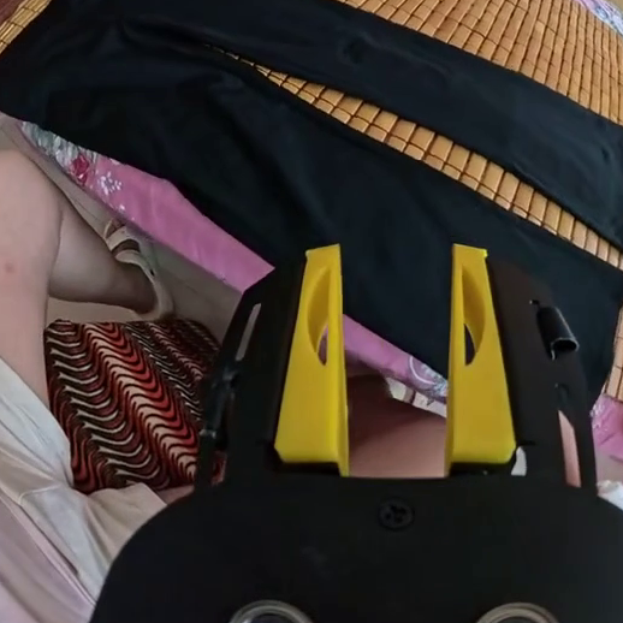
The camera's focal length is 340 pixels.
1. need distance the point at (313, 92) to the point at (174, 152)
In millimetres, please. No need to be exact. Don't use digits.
One hundred seventy-eight millimetres.
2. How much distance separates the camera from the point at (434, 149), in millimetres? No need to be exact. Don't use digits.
Three hundred forty-six millimetres.
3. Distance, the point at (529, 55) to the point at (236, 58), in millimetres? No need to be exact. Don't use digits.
Four hundred seventy millimetres.
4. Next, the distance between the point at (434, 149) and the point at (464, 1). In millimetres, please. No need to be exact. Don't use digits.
Three hundred fifty-three millimetres.
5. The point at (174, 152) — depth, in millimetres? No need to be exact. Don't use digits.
Three hundred forty-seven millimetres.
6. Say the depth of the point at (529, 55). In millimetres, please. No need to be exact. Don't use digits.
Three hundred sixty-four millimetres.
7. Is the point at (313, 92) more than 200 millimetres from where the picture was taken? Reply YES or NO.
YES.
